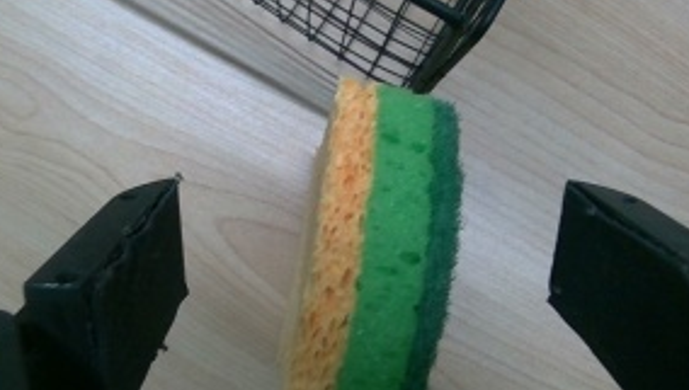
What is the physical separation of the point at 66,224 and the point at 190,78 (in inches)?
2.82

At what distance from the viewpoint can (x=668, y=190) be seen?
0.689 feet

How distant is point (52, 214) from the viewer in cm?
19.2

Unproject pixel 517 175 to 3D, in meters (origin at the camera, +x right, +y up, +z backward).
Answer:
(0.067, 0.008, -0.206)

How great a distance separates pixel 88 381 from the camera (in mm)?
68

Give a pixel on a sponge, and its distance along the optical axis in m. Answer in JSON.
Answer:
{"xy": [379, 274], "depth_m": 0.098}

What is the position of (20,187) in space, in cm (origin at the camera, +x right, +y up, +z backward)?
(-12.2, 0.3, -19.2)

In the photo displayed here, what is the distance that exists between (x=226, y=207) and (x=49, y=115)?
7.7 centimetres

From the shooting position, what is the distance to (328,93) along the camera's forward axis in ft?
0.670

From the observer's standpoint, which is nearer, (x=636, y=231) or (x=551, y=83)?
(x=636, y=231)

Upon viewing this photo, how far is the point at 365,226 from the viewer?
3.92 inches

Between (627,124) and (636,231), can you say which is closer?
(636,231)

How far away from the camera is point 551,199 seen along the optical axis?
0.206 m

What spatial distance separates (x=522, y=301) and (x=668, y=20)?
0.429ft

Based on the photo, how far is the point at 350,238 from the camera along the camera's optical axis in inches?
3.88

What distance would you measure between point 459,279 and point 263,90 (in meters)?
0.104

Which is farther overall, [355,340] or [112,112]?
[112,112]

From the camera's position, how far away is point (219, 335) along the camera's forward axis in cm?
19.2
